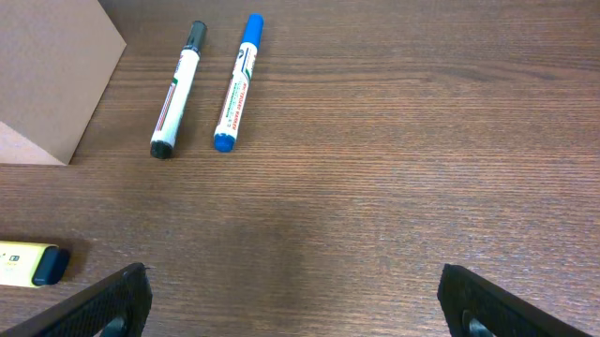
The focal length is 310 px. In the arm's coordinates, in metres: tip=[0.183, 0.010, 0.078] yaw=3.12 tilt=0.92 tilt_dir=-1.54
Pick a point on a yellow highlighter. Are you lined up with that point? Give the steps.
Yellow highlighter: at (28, 265)
Where the gripper would land if it went straight down: (306, 301)
Gap right in the image ~ -0.167 m
Gap up in the image ~ 0.017 m
Image right, in the arm's axes = (cos(yaw), sin(yaw)) = (cos(3.12), sin(3.12)) = (-1.000, 0.022)
Image up, in the arm's axes = (-sin(yaw), cos(yaw)) = (-0.022, -1.000)
Move = gap right * image right + gap up * image up = -0.167 * (-1.000, 0.022) + 0.017 * (-0.022, -1.000) = (0.167, -0.021) m
Target = tip + move = (0.183, 0.010) + (0.167, -0.021) = (0.350, -0.011) m
Length of the move = sqrt(0.167**2 + (-0.021)**2) = 0.168 m
Lined up (within 0.02 m)? 0.168 >= 0.02, so no
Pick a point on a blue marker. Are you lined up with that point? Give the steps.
Blue marker: at (239, 82)
Where the gripper would land if it went straight down: (306, 301)
Gap right in the image ~ -0.051 m
Gap up in the image ~ 0.155 m
Image right, in the arm's axes = (cos(yaw), sin(yaw)) = (cos(3.12), sin(3.12)) = (-1.000, 0.022)
Image up, in the arm's axes = (-sin(yaw), cos(yaw)) = (-0.022, -1.000)
Move = gap right * image right + gap up * image up = -0.051 * (-1.000, 0.022) + 0.155 * (-0.022, -1.000) = (0.048, -0.156) m
Target = tip + move = (0.183, 0.010) + (0.048, -0.156) = (0.231, -0.146) m
Length of the move = sqrt(0.048**2 + (-0.156)**2) = 0.163 m
Lined up (within 0.02 m)? 0.163 >= 0.02, so no
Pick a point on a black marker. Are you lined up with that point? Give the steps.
Black marker: at (176, 90)
Where the gripper would land if it went straight down: (306, 301)
Gap right in the image ~ -0.101 m
Gap up in the image ~ 0.151 m
Image right, in the arm's axes = (cos(yaw), sin(yaw)) = (cos(3.12), sin(3.12)) = (-1.000, 0.022)
Image up, in the arm's axes = (-sin(yaw), cos(yaw)) = (-0.022, -1.000)
Move = gap right * image right + gap up * image up = -0.101 * (-1.000, 0.022) + 0.151 * (-0.022, -1.000) = (0.098, -0.153) m
Target = tip + move = (0.183, 0.010) + (0.098, -0.153) = (0.281, -0.143) m
Length of the move = sqrt(0.098**2 + (-0.153)**2) = 0.182 m
Lined up (within 0.02 m)? 0.182 >= 0.02, so no
